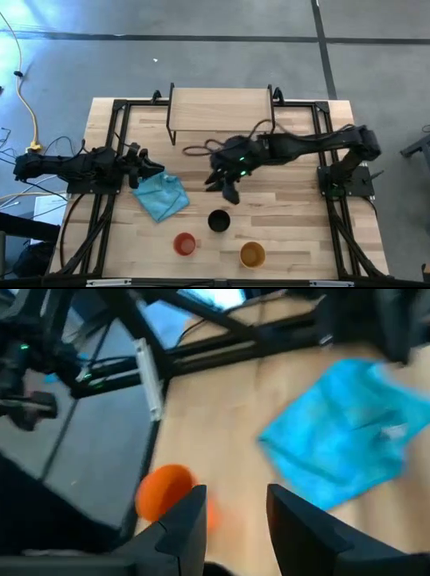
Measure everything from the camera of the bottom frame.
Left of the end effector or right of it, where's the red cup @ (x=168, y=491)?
Left
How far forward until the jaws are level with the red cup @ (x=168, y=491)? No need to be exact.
23 centimeters
